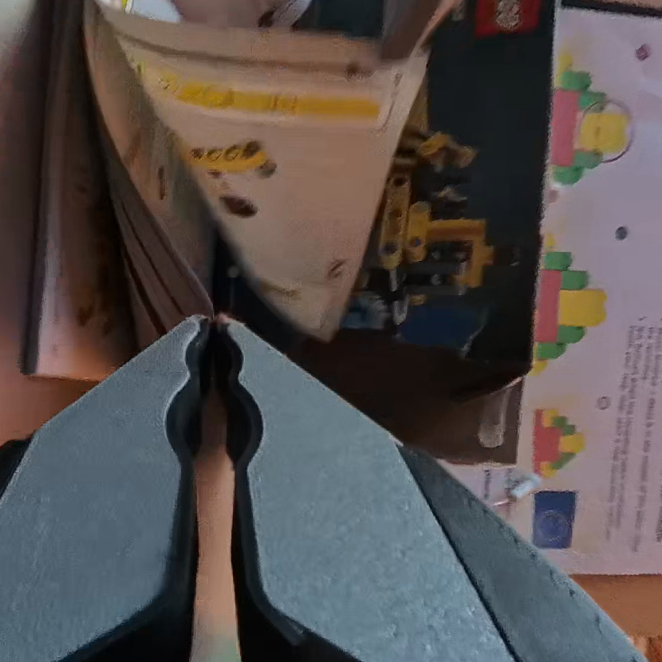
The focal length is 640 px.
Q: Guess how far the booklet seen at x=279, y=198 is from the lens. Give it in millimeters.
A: ~185mm
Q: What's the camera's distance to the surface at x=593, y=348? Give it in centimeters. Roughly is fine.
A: ~36cm
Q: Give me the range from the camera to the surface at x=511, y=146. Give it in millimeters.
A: ~242mm
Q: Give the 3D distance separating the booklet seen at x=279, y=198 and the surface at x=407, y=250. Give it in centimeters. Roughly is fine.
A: ~7cm
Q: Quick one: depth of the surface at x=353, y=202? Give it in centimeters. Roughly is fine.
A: ~19cm
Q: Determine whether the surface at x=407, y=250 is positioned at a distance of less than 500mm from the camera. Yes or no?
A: Yes
